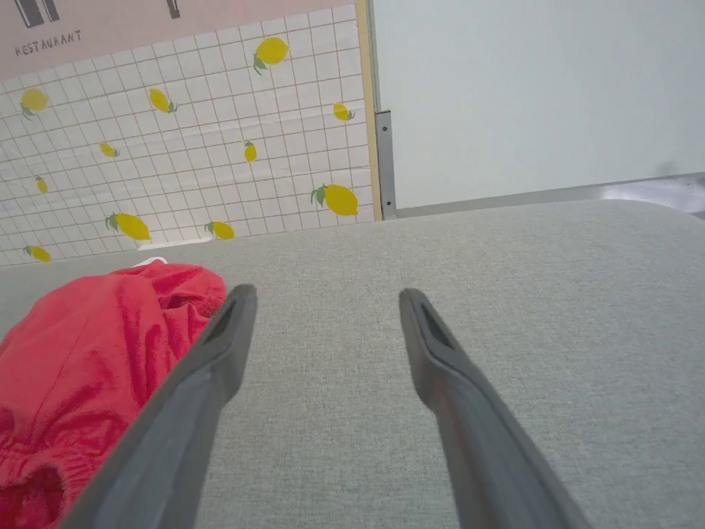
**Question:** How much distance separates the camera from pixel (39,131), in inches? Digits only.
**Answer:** 31.6

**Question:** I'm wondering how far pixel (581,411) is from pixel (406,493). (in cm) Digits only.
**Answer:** 10.4

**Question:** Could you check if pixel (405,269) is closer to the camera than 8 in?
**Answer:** no

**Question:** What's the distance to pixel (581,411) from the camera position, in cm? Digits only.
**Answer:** 20.1

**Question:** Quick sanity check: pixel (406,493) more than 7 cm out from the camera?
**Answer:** yes

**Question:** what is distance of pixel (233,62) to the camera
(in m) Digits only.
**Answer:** 0.759

